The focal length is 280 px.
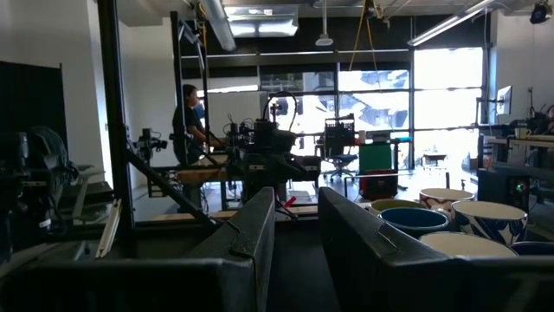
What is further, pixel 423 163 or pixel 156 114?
pixel 423 163

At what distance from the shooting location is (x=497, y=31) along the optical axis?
3709 millimetres

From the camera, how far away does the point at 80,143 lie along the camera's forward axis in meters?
2.348

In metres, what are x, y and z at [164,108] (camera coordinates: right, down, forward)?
(-1.274, -0.556, 3.286)

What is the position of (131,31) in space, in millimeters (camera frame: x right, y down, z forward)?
(-1643, -1436, 3215)

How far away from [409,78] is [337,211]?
4529 millimetres

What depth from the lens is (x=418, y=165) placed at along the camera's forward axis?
155.29 inches

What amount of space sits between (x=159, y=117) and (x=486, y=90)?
4339 millimetres

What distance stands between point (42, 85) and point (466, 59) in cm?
476.2

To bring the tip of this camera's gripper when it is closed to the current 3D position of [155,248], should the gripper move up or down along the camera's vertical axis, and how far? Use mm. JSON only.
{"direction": "down", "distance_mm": 204}

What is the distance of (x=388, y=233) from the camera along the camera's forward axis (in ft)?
0.230

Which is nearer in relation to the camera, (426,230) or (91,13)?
(426,230)

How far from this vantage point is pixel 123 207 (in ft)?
2.374

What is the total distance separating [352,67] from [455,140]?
176.1 cm

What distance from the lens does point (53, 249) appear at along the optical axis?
0.706m

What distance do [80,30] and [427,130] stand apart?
4158 millimetres

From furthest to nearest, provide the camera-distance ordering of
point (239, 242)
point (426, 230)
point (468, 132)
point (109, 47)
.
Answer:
point (468, 132)
point (109, 47)
point (426, 230)
point (239, 242)

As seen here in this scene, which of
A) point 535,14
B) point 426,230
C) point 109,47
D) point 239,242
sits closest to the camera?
point 239,242

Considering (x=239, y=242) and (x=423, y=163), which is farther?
(x=423, y=163)

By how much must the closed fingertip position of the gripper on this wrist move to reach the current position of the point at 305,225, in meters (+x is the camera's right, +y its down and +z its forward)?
(0.076, 0.169, 0.652)

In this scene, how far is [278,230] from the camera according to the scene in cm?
73.9

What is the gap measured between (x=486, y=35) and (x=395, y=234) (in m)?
5.101

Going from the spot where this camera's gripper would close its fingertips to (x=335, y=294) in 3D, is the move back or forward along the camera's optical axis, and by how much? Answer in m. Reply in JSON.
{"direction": "forward", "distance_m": 0.343}

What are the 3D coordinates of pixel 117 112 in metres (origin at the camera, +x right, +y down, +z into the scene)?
(-0.350, -0.099, 0.626)

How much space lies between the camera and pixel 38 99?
163.4 centimetres

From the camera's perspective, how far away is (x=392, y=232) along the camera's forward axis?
0.071 meters

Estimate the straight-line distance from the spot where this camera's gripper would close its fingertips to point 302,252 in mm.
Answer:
535
